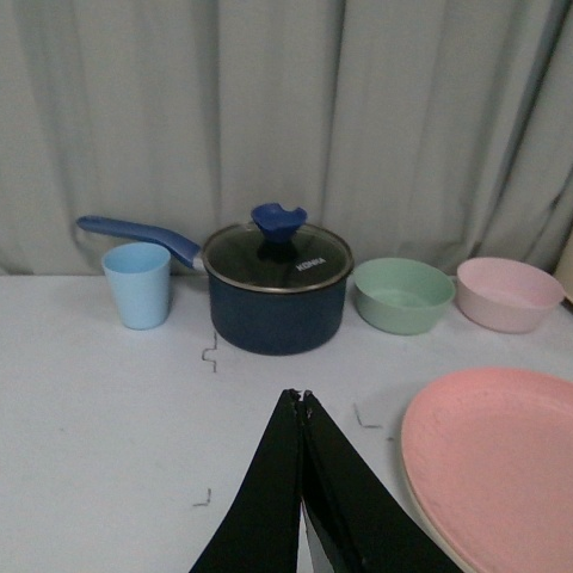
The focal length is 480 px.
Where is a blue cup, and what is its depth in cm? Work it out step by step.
Position in the image: (137, 289)
Opposite edges: (136, 242), (136, 328)
Span in the image = 328 - 242 = 86 px
Real span: about 10.1 cm
Distance = focal length * real span / span in the image = 480 * 10.1 / 86 = 56.4 cm
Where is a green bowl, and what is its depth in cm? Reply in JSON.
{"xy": [405, 295], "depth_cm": 61.6}
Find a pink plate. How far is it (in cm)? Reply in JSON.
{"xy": [513, 453], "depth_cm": 39.7}
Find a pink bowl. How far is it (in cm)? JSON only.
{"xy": [509, 307], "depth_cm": 53.7}
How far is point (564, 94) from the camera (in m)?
0.51
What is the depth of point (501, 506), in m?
0.35
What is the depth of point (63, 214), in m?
0.59
